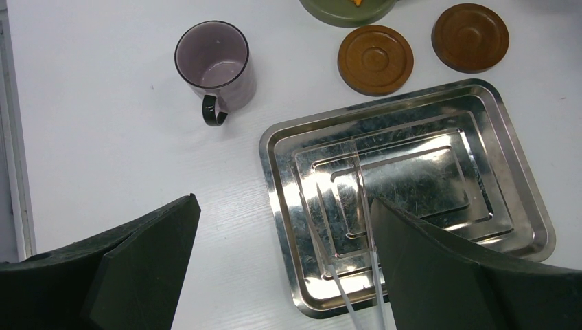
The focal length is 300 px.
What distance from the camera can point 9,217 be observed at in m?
0.411

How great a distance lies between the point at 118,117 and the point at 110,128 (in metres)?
0.020

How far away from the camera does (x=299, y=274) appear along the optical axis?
0.379 m

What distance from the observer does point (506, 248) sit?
384 mm

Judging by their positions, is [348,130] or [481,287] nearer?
[481,287]

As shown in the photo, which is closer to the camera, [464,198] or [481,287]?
[481,287]

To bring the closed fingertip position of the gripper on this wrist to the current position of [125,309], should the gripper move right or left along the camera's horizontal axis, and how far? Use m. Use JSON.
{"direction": "left", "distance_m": 0.044}

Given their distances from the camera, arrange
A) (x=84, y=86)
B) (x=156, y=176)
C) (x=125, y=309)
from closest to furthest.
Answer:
(x=125, y=309) → (x=156, y=176) → (x=84, y=86)

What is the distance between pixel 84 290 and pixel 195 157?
1.177ft

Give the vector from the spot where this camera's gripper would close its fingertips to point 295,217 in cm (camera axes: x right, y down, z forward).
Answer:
(0.5, 4.8, 24.5)

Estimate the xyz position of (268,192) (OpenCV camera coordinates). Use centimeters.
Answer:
(-3.6, 3.2, 40.3)

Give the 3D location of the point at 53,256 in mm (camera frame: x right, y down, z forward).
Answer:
(-61, 22, 74)

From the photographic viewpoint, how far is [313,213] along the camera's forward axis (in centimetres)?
39.5

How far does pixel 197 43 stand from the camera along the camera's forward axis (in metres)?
0.371

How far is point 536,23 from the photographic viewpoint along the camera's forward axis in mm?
446

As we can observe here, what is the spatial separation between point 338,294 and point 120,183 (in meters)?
0.328

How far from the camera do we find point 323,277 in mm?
378

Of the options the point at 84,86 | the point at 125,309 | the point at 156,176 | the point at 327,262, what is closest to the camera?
the point at 125,309

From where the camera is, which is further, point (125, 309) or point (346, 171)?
point (346, 171)

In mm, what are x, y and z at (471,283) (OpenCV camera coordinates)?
(39, 25, 65)

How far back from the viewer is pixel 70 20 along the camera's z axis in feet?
1.503

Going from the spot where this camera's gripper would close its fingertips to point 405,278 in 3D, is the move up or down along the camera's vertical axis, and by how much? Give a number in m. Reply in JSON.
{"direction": "down", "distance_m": 0.022}

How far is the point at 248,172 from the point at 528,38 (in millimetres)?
460

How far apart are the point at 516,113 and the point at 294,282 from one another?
390mm

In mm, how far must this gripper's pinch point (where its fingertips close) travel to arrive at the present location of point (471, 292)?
96

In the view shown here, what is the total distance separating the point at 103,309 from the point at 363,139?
375 millimetres

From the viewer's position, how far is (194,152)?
0.415m
